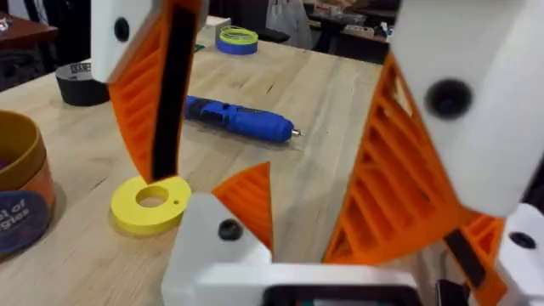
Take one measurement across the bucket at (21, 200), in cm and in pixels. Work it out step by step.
True size ≈ 13.1 cm
Edge pixels: (27, 117), (27, 246)
Apparent size = 246 - 117 = 129 px
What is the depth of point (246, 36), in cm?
88.3
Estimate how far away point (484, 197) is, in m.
0.096
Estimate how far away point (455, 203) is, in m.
0.105
